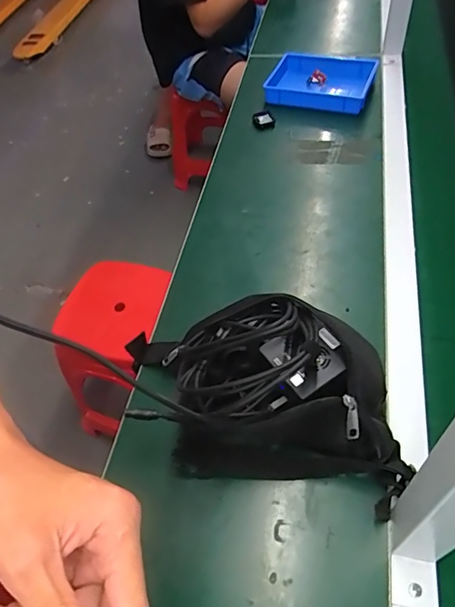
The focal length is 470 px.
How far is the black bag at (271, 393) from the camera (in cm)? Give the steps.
Opposite edges: (135, 365), (383, 367)
True size ≈ 26.2 cm
Size in pixels = √((383 − 135)² + (367 − 365)²) = 248 px
Distance from the camera = focal length × true size / size in pixels = 470 × 26.2 / 248 = 49.7 cm
